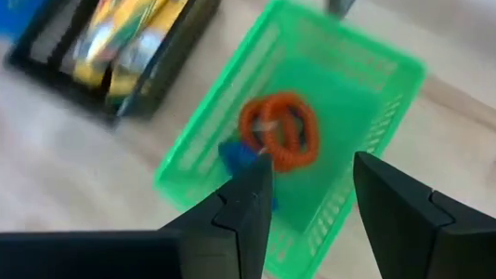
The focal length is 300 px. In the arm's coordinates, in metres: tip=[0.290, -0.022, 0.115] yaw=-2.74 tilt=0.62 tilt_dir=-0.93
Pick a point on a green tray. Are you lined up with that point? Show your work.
Green tray: pixel (304, 55)
Going straight down, the gripper lands at: (333, 181)
Error right in the image ≈ -0.020 m
Error up in the image ≈ 0.102 m
Image right, in the arm's axes = (cos(yaw), sin(yaw)) = (cos(-2.74), sin(-2.74)) = (-0.920, -0.391)
Image up, in the arm's axes = (-sin(yaw), cos(yaw)) = (0.391, -0.920)
Move = error right * image right + error up * image up = -0.020 * (-0.920, -0.391) + 0.102 * (0.391, -0.920) = (0.058, -0.086) m
Goal = tip + move = (0.290, -0.022) + (0.058, -0.086) = (0.348, -0.108) m
Distance to move = sqrt(0.058^2 + (-0.086)^2) = 0.104 m
Lined up (within 0.02 m)? 0.104 >= 0.02, so no
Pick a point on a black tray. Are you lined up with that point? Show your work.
Black tray: pixel (33, 68)
Going straight down, the gripper lands at: (333, 181)
Error right in the image ≈ -0.227 m
Error up in the image ≈ 0.085 m
Image right, in the arm's axes = (cos(yaw), sin(yaw)) = (cos(-2.74), sin(-2.74)) = (-0.920, -0.391)
Image up, in the arm's axes = (-sin(yaw), cos(yaw)) = (0.391, -0.920)
Move = error right * image right + error up * image up = -0.227 * (-0.920, -0.391) + 0.085 * (0.391, -0.920) = (0.242, 0.011) m
Goal = tip + move = (0.290, -0.022) + (0.242, 0.011) = (0.532, -0.011) m
Distance to move = sqrt(0.242^2 + 0.011^2) = 0.242 m
Lined up (within 0.02 m)? 0.242 >= 0.02, so no
